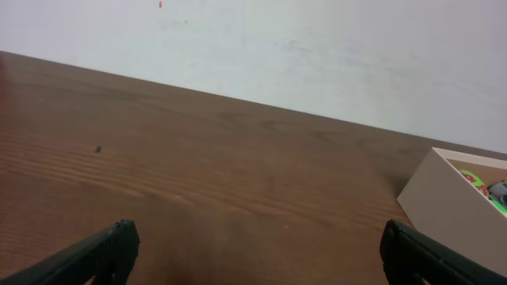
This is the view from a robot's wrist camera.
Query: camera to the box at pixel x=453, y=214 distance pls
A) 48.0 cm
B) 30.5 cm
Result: B) 30.5 cm
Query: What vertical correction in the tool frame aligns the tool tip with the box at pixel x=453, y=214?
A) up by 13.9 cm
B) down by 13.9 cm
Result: B) down by 13.9 cm
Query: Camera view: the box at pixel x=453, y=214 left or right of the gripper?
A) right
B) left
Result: A) right
